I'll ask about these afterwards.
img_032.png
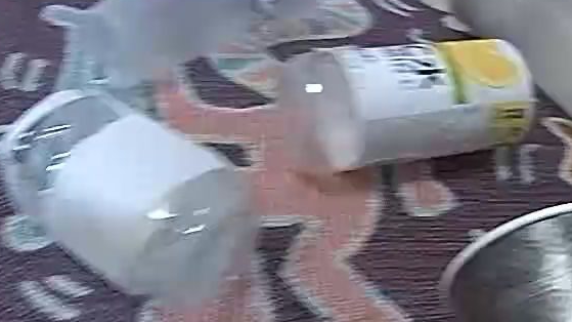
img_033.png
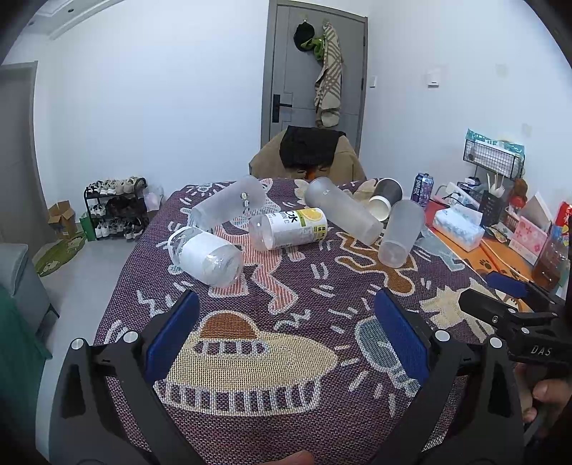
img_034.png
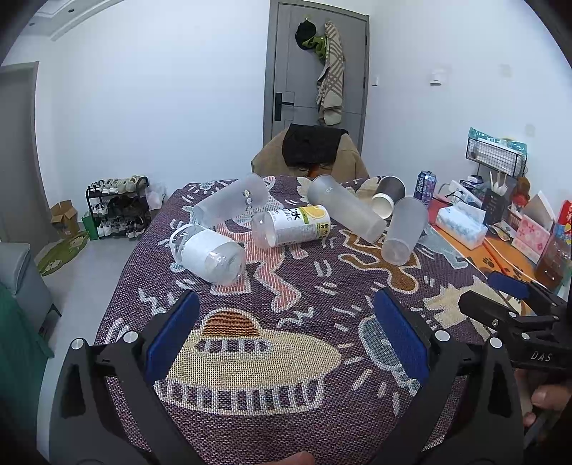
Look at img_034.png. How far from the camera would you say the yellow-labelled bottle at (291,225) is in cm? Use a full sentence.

The camera depth at the yellow-labelled bottle at (291,225) is 36.0 cm.

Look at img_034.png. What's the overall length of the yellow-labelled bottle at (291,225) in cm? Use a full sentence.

Tip to tip, the yellow-labelled bottle at (291,225) measures about 13.8 cm.

